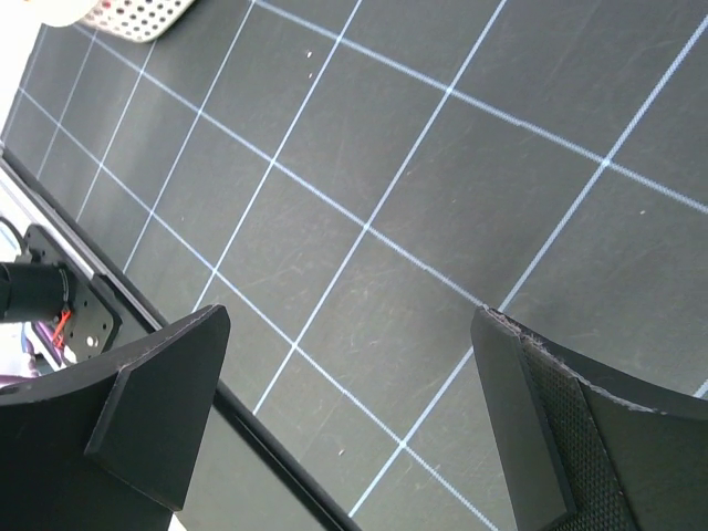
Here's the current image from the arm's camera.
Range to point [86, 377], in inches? 3.1 inches
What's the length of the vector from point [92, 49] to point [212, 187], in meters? 0.264 meters
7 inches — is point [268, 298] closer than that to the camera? No
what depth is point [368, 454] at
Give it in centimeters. 30.4 centimeters
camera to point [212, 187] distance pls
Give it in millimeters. 386 millimeters
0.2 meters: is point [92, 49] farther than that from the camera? Yes
